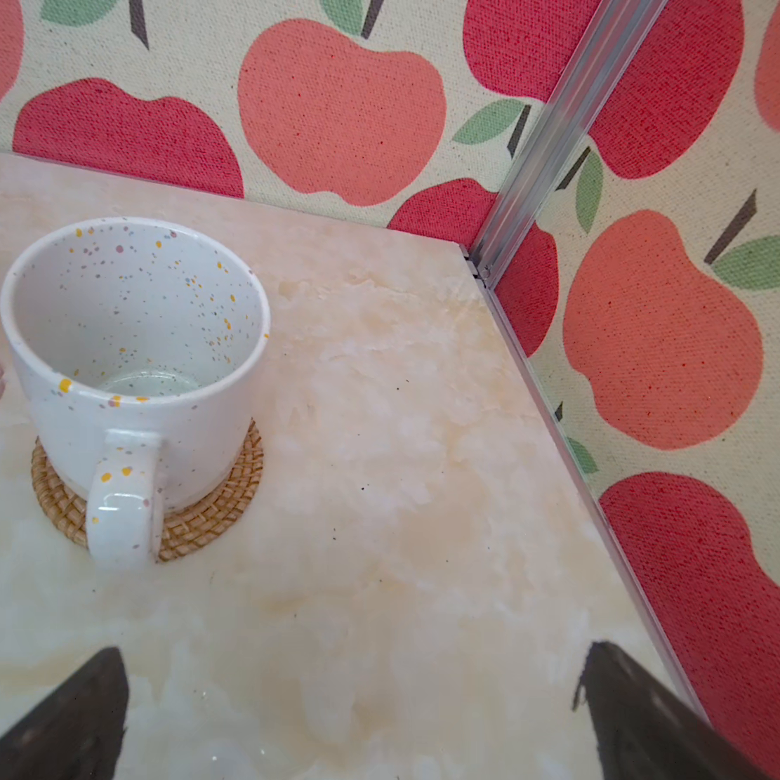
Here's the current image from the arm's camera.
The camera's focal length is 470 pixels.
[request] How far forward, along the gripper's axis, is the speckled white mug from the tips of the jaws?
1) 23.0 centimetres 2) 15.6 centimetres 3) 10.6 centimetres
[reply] 2) 15.6 centimetres
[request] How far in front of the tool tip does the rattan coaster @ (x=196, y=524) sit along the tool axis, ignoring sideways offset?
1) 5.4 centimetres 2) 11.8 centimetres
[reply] 2) 11.8 centimetres
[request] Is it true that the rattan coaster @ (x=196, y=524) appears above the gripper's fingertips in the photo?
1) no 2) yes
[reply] 2) yes
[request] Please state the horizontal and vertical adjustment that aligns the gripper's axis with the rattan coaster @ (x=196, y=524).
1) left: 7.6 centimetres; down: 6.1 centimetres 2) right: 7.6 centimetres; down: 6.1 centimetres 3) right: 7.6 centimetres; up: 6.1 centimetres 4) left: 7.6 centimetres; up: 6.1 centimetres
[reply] 1) left: 7.6 centimetres; down: 6.1 centimetres
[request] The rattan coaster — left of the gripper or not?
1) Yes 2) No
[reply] 1) Yes
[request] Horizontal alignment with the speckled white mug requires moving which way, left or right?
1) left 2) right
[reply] 1) left
